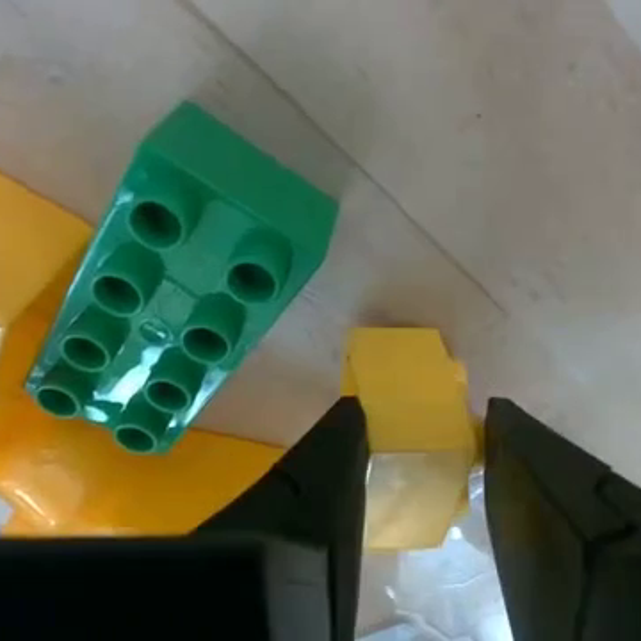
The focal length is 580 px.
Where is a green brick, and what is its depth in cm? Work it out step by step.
Location: (209, 248)
Edge pixels: (93, 238), (252, 348)
Size in the image = √((252 - 93)² + (348 - 238)²) = 193 px
True size ≈ 3.1 cm
Distance = focal length · true size / size in the image = 580 · 3.1 / 193 = 9.3 cm
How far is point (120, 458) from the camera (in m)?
0.13
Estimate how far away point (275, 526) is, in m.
0.06
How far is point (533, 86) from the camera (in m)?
0.09
